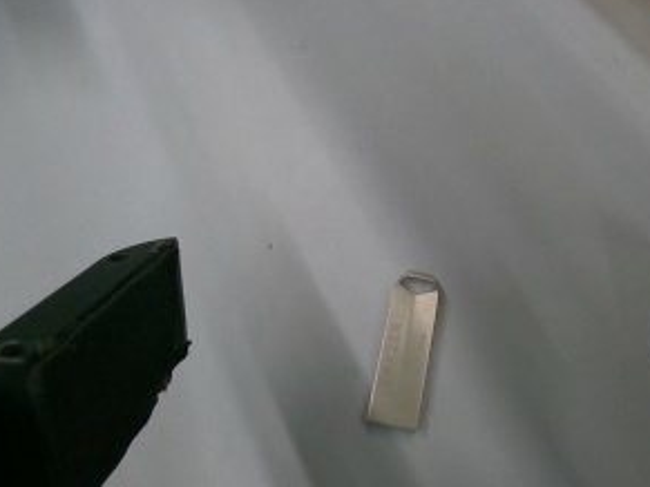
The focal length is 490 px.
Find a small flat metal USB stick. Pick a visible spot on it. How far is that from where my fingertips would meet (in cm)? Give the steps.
Where the fingertips would meet: at (408, 247), depth ≈ 11.2 cm
Small flat metal USB stick: at (405, 349), depth ≈ 12.3 cm
Forward = object depth − fingertip depth = 12.3 − 11.2 = 1.1 cm
Right of the fingertips ≈ 0.0 cm
Down from the fingertips ≈ 2.7 cm
Total distance = √(forward² + right² + down²) = √(1.1² + 0.0² + 2.7²) = 2.9 cm
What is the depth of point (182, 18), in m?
0.180
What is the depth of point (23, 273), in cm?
14.0
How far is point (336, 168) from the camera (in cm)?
15.0
